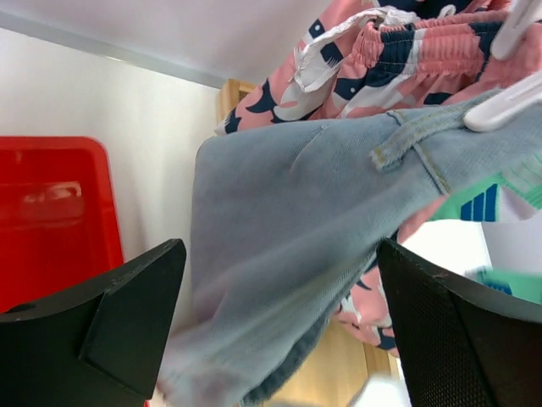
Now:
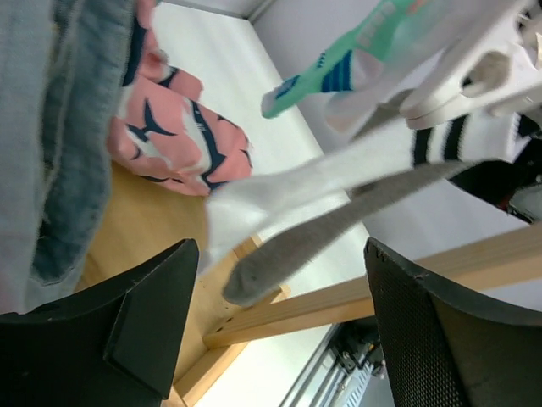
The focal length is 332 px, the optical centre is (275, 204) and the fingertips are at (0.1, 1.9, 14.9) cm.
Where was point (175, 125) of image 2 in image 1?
[372, 280]
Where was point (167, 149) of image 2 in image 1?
[360, 304]
